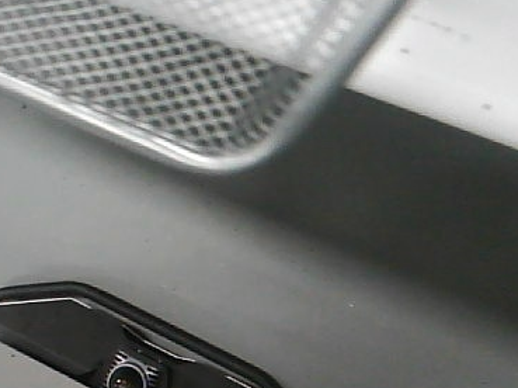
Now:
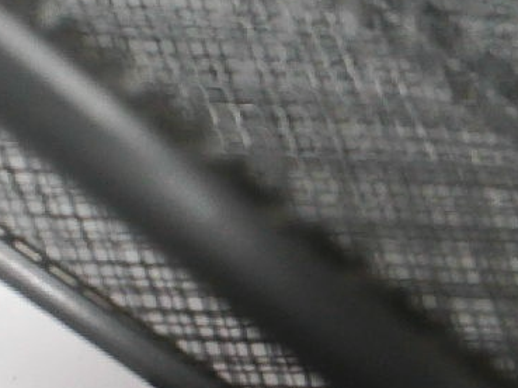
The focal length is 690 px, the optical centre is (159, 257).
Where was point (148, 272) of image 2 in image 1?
out of view
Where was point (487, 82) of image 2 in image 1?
out of view
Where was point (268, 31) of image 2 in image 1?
out of view
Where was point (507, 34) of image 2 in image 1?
out of view
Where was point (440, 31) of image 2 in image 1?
out of view
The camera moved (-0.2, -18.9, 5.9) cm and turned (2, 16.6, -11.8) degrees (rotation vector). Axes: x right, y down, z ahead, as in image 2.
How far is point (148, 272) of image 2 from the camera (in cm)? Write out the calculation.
In image 1: out of view, so can't triangulate
Estimated depth ≈ 17.6 cm
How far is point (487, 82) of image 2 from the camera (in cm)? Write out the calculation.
In image 1: out of view, so can't triangulate
Estimated depth ≈ 20.6 cm
